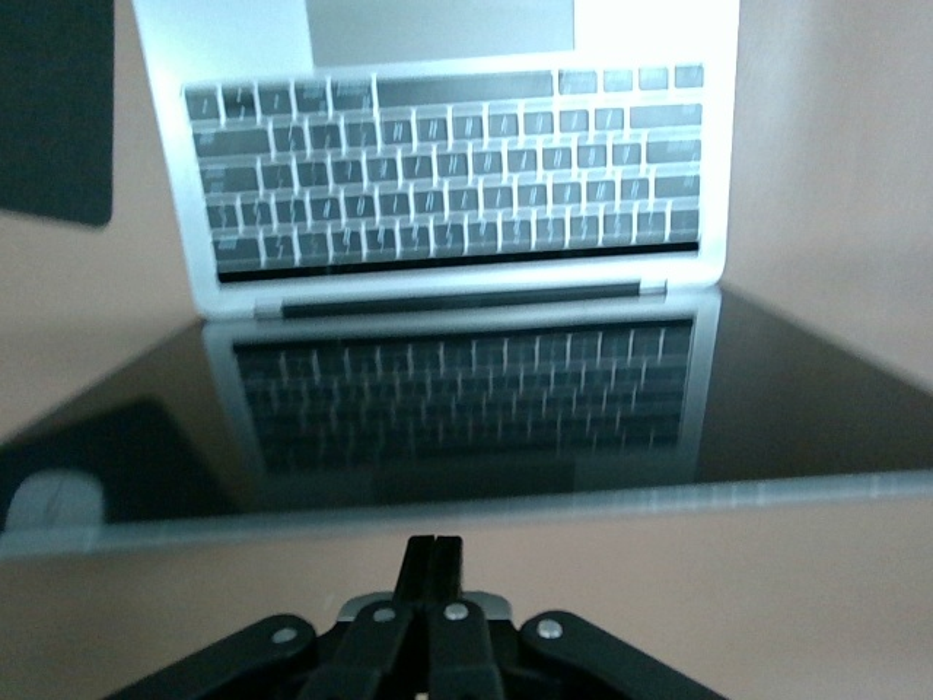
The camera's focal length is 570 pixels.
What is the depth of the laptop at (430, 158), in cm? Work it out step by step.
True size ≈ 30.3 cm
Endpoints: (166, 158), (729, 158)
Size in the image = 729 − 166 = 563 px
Distance from the camera = focal length × true size / size in the image = 570 × 30.3 / 563 = 30.7 cm
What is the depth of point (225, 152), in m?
0.30
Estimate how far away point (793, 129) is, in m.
0.31
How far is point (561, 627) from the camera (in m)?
0.11
